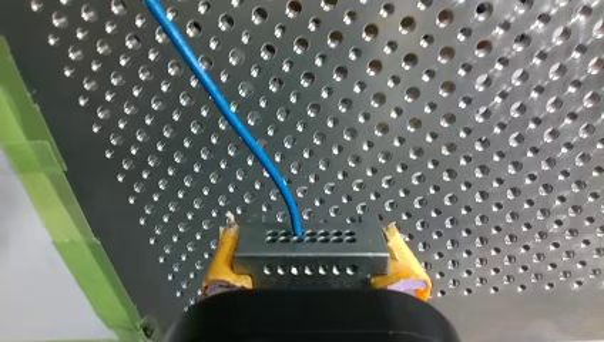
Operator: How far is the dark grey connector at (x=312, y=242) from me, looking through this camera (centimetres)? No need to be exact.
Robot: roughly 12 cm
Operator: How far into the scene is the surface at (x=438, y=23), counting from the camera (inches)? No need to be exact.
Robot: roughly 9 in
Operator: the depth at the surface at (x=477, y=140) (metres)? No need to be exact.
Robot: roughly 0.27 m
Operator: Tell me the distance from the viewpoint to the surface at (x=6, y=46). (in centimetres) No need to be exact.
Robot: roughly 27 cm
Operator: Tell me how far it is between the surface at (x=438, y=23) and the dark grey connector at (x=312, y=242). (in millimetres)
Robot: roughly 174 mm
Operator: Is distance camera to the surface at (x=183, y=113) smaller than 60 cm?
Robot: yes
